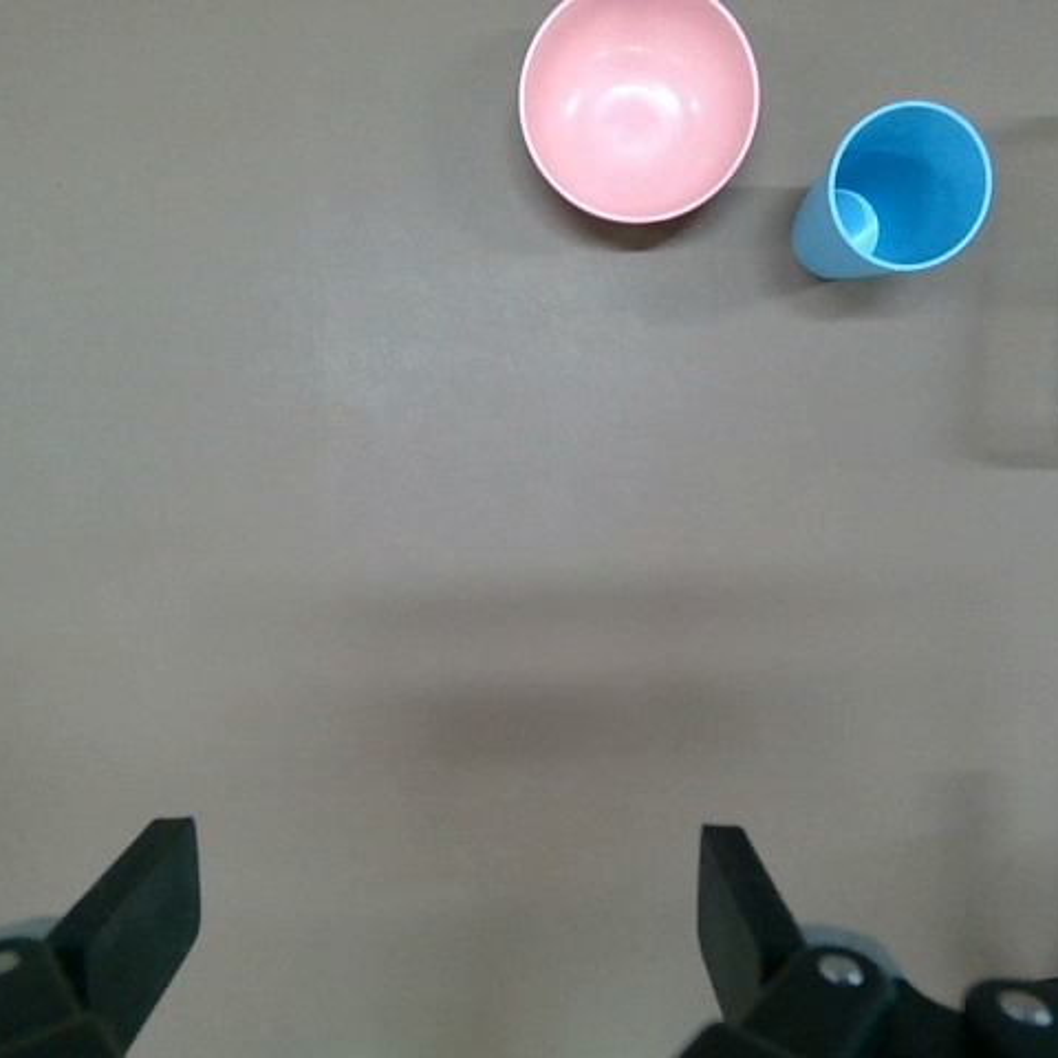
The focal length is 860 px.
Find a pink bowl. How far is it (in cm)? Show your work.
Location: (642, 93)
Edges: (521, 111), (757, 111)
Size in pixels = 757 - 521 = 236 px
True size ≈ 13.4 cm
Depth = focal length · true size / size in pixels = 860 · 13.4 / 236 = 48.8 cm
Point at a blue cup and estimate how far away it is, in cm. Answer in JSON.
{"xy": [900, 199], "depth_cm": 50.1}
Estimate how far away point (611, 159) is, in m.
0.52
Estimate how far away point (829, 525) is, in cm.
55.7
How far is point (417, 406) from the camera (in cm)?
55.1
